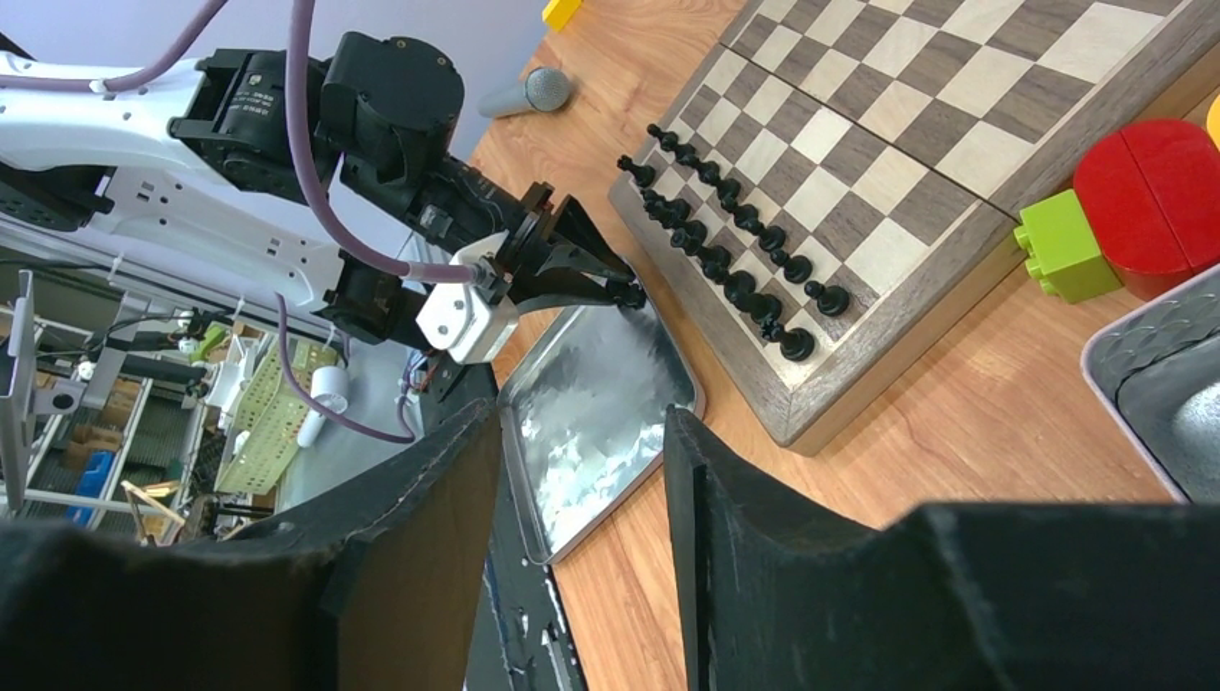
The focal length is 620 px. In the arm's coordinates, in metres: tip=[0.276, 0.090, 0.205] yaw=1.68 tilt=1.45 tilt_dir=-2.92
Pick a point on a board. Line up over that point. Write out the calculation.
Board: at (895, 115)
Spot straight below the gripper: (888, 531)
Error right in the picture ≈ 0.054 m
Error up in the picture ≈ 0.201 m
Picture right, in the arm's axes = (cos(yaw), sin(yaw)) = (cos(1.68), sin(1.68)) = (-0.109, 0.994)
Picture up, in the arm's axes = (-sin(yaw), cos(yaw)) = (-0.994, -0.109)
Move = error right × picture right + error up × picture up = 0.054 × (-0.109, 0.994) + 0.201 × (-0.994, -0.109) = (-0.206, 0.032) m
Goal = tip + move = (0.276, 0.090) + (-0.206, 0.032) = (0.070, 0.122) m
Distance to move = √((-0.206)² + 0.032²) = 0.208 m
Lined up before moving (within 0.02 m)? 0.208 ≥ 0.02, so no
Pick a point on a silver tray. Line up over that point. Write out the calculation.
Silver tray: at (599, 377)
Spot straight below the gripper: (888, 531)
Error right in the picture ≈ -0.201 m
Error up in the picture ≈ 0.155 m
Picture right, in the arm's axes = (cos(yaw), sin(yaw)) = (cos(1.68), sin(1.68)) = (-0.109, 0.994)
Picture up, in the arm's axes = (-sin(yaw), cos(yaw)) = (-0.994, -0.109)
Move = error right × picture right + error up × picture up = -0.201 × (-0.109, 0.994) + 0.155 × (-0.994, -0.109) = (-0.132, -0.217) m
Goal = tip + move = (0.276, 0.090) + (-0.132, -0.217) = (0.144, -0.127) m
Distance to move = √((-0.132)² + (-0.217)²) = 0.254 m
Lined up before moving (within 0.02 m)? 0.254 ≥ 0.02, so no
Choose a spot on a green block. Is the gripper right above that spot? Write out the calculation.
Green block: at (1065, 265)
Spot straight below the gripper: (888, 531)
Error right in the picture ≈ 0.091 m
Error up in the picture ≈ 0.081 m
Picture right, in the arm's axes = (cos(yaw), sin(yaw)) = (cos(1.68), sin(1.68)) = (-0.109, 0.994)
Picture up, in the arm's axes = (-sin(yaw), cos(yaw)) = (-0.994, -0.109)
Move = error right × picture right + error up × picture up = 0.091 × (-0.109, 0.994) + 0.081 × (-0.994, -0.109) = (-0.090, 0.082) m
Goal = tip + move = (0.276, 0.090) + (-0.090, 0.082) = (0.186, 0.172) m
Distance to move = √((-0.090)² + 0.082²) = 0.122 m
Lined up (within 0.02 m)? 0.122 ≥ 0.02, so no
